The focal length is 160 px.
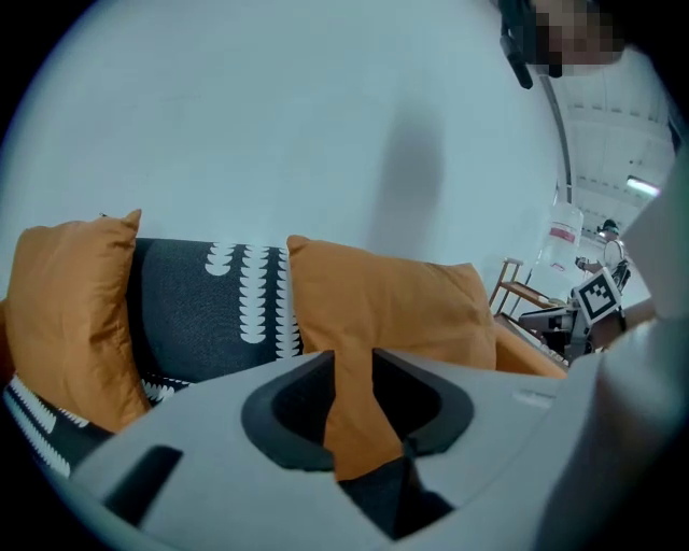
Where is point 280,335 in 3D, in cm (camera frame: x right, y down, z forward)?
(-13.0, 12.2, 28.6)

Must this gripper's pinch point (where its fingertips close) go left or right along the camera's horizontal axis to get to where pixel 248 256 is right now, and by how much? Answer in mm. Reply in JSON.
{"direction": "left", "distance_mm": 188}

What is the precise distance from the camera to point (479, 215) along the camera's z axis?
0.51 meters

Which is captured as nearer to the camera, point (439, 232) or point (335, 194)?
point (335, 194)

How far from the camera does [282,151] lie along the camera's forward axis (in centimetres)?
25.0

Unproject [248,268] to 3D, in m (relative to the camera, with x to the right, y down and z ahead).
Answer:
(-0.176, -0.006, 0.259)

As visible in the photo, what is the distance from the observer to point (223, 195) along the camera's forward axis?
0.24 meters

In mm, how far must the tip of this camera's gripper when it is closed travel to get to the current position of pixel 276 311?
222

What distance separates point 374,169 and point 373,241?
0.551 ft

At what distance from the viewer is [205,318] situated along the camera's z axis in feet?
0.75

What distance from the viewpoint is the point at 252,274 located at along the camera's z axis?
0.26 metres

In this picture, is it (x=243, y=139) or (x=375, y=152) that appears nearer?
(x=243, y=139)

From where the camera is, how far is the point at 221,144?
0.667 ft

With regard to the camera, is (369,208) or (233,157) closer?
(233,157)

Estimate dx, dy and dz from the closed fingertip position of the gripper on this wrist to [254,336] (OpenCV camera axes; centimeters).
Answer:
(-18.3, 6.7, 15.6)

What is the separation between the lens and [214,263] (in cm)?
23.6

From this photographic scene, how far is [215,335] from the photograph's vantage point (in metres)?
0.24

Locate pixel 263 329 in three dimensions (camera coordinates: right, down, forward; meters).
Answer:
(-0.158, 0.108, 0.272)

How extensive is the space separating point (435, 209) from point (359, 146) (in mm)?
278

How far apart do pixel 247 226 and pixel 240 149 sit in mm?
148

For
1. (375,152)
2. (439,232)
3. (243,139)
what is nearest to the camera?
(243,139)

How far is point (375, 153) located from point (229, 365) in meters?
0.53

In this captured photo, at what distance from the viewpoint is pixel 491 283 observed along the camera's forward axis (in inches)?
30.33

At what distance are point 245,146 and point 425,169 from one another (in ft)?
1.37

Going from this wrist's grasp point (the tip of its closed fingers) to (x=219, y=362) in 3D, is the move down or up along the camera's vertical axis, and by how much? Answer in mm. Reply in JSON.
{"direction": "down", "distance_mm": 121}

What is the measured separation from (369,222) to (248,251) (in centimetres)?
26.6

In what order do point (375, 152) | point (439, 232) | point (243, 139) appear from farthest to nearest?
point (439, 232) → point (375, 152) → point (243, 139)
